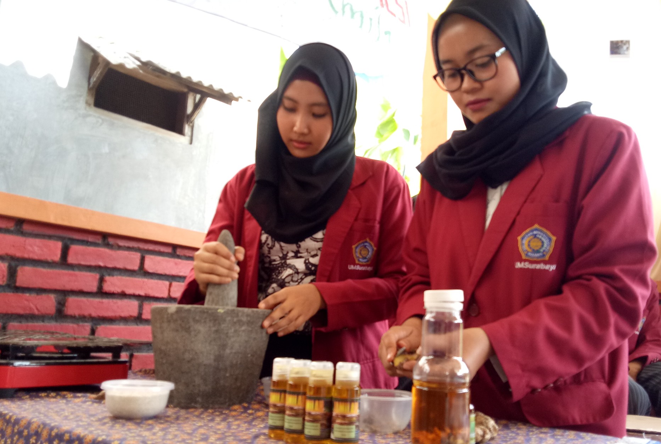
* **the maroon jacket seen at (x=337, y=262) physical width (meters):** 0.4
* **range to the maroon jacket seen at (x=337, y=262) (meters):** 1.6
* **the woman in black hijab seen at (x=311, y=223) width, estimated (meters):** 0.4
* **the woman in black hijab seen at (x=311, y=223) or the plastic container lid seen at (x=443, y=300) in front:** plastic container lid
